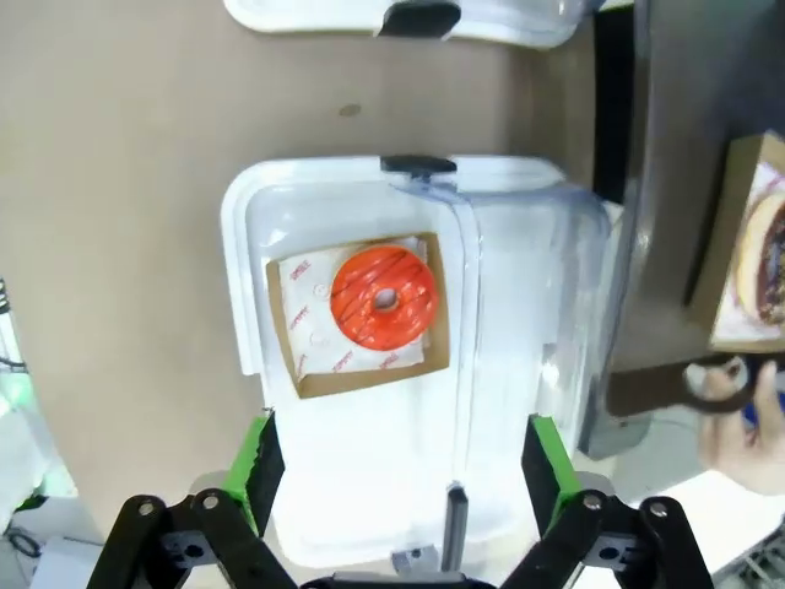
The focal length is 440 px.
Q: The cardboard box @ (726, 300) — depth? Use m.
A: 0.209 m
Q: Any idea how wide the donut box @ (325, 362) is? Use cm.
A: 14.9 cm
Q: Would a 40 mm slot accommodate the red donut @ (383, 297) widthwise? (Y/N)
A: N
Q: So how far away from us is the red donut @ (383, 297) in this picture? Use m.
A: 0.368 m
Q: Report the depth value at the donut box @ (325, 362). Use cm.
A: 40.1 cm
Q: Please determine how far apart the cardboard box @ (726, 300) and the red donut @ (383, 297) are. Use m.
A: 0.258 m
